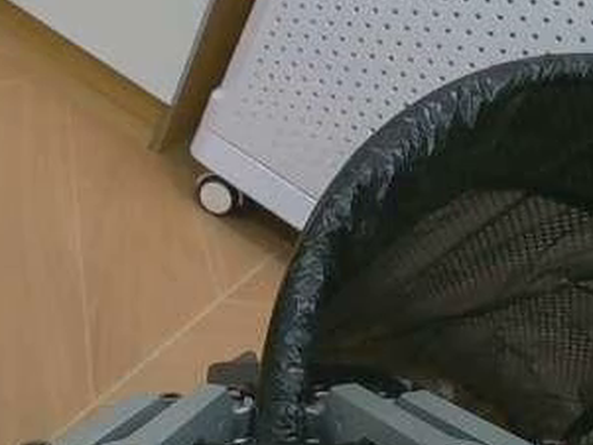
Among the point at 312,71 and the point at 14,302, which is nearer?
the point at 14,302

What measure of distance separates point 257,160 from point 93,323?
26.0cm

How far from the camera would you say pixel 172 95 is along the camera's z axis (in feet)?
2.905

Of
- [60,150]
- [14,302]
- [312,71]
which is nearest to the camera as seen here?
[14,302]

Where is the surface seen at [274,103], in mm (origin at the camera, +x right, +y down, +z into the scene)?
(-23, -122, 801)

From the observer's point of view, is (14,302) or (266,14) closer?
(14,302)

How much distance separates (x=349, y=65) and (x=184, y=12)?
8.30 inches

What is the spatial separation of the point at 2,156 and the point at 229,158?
244 mm

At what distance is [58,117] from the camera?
2.973 feet

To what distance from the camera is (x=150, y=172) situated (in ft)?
2.950

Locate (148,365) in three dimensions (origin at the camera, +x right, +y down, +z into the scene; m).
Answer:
(-0.129, 0.125, 0.669)

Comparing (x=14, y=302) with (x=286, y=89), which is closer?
(x=14, y=302)

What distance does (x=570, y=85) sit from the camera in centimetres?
23.0

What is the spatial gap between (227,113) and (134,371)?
1.005ft

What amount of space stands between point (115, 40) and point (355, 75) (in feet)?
1.024

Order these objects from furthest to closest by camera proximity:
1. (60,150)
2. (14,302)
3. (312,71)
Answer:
(60,150)
(312,71)
(14,302)

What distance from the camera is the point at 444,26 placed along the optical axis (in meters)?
0.702

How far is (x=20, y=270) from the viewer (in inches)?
27.07

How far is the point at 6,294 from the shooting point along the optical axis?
2.164 ft

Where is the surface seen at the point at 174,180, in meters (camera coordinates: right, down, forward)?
(-0.145, -0.049, 0.912)

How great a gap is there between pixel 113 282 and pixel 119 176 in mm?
177

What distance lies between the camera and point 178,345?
0.702m

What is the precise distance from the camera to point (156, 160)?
922mm
